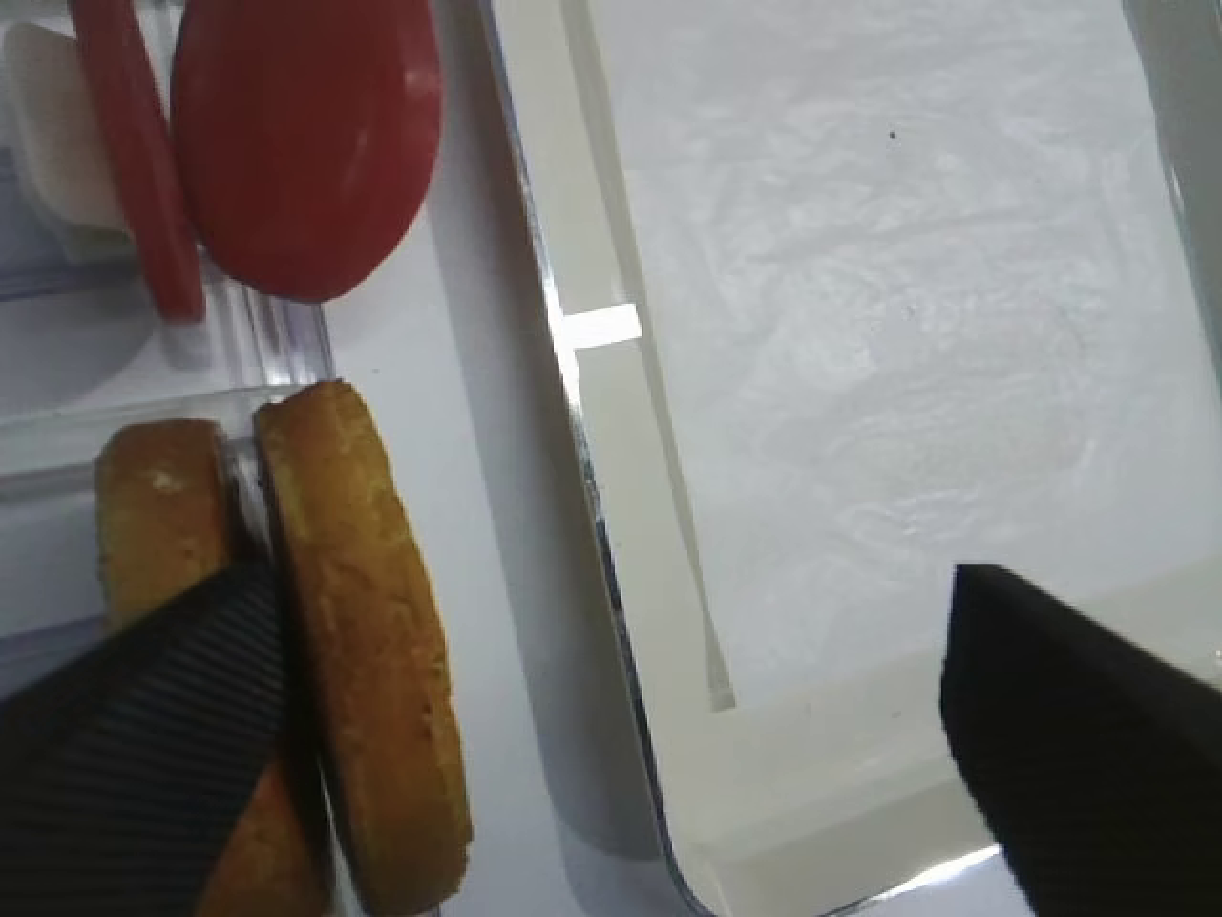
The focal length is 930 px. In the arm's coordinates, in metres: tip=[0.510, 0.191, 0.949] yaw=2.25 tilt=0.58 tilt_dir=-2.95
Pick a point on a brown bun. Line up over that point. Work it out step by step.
Brown bun: pixel (375, 640)
Going straight down, the gripper lands at: (466, 586)
Offset right in the picture ≈ -0.030 m
Offset up in the picture ≈ -0.003 m
Picture right, in the arm's axes = (cos(yaw), sin(yaw)) = (cos(2.25), sin(2.25)) = (-0.628, 0.778)
Picture up, in the arm's axes = (-sin(yaw), cos(yaw)) = (-0.778, -0.628)
Move = offset right × picture right + offset up × picture up = -0.030 × (-0.628, 0.778) + (-0.003) × (-0.778, -0.628) = (0.021, -0.021) m
Goal = tip + move = (0.510, 0.191) + (0.021, -0.021) = (0.531, 0.170) m
Length of the move = √(0.021² + (-0.021)²) = 0.030 m
Lined up before moving (within 0.02 m)? 0.030 ≥ 0.02, so no
